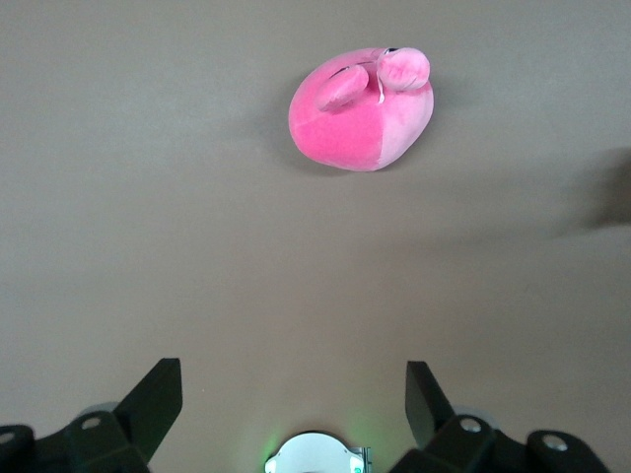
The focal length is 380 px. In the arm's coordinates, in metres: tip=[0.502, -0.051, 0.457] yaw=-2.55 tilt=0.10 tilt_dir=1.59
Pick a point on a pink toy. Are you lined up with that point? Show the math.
Pink toy: pixel (362, 107)
Going straight down, the gripper lands at: (327, 232)
Error right in the image ~ 0.044 m
Error up in the image ~ 0.158 m
Image right, in the arm's axes = (cos(yaw), sin(yaw)) = (cos(-2.55), sin(-2.55)) = (-0.830, -0.558)
Image up, in the arm's axes = (-sin(yaw), cos(yaw)) = (0.558, -0.830)
Move = error right * image right + error up * image up = 0.044 * (-0.830, -0.558) + 0.158 * (0.558, -0.830) = (0.052, -0.156) m
Goal = tip + move = (0.502, -0.051) + (0.052, -0.156) = (0.554, -0.207) m
Distance to move = sqrt(0.052**2 + (-0.156)**2) = 0.164 m
Lined up (within 0.02 m)? 0.164 >= 0.02, so no
